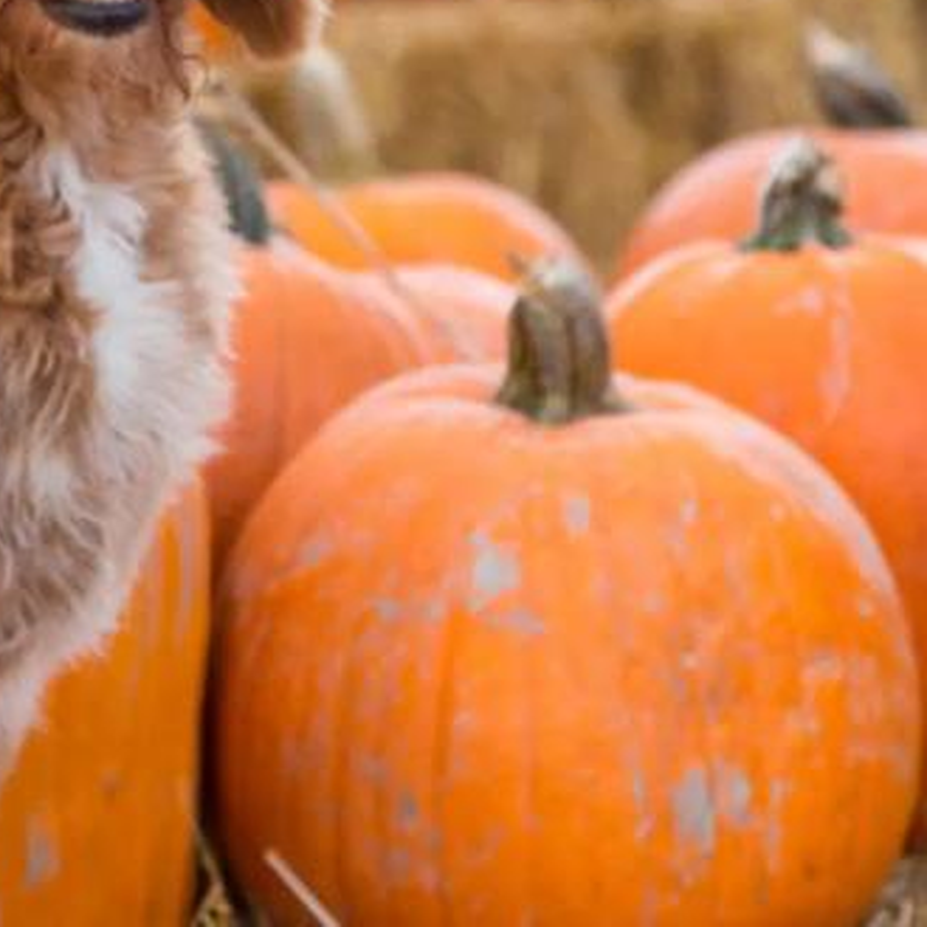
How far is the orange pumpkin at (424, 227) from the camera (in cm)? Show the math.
Edge pixels: (271, 211), (570, 236)
True size ≈ 37.6 cm
Apparent size = √((570 − 271)² + (236 − 211)²) = 300 px
Focal length ≈ 3140 px
Depth = focal length × true size ÷ apparent size = 3140 × 37.6 ÷ 300 = 393.5 cm
